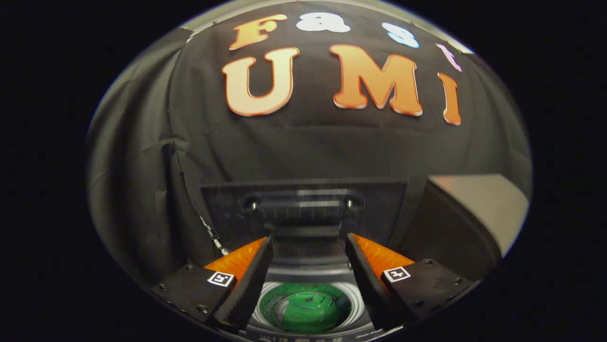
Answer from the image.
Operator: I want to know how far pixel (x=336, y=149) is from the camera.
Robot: 53.7cm.
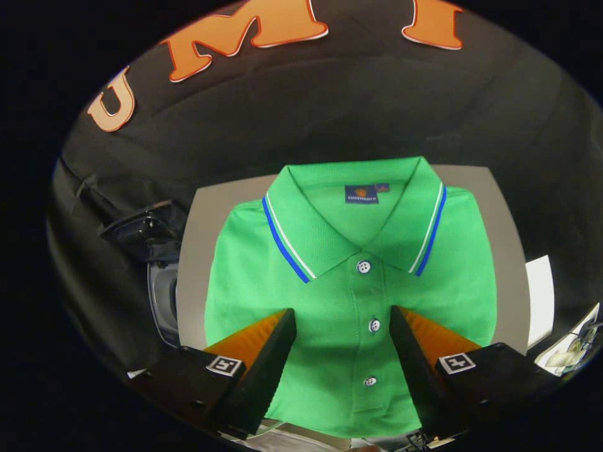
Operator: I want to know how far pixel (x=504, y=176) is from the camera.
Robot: 57.6cm.
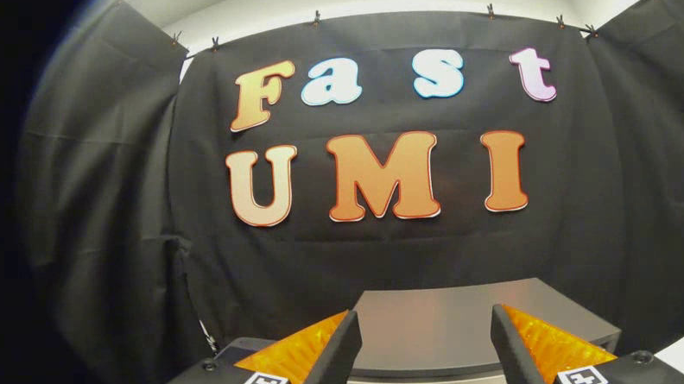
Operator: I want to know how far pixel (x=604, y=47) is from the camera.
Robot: 64.0cm.
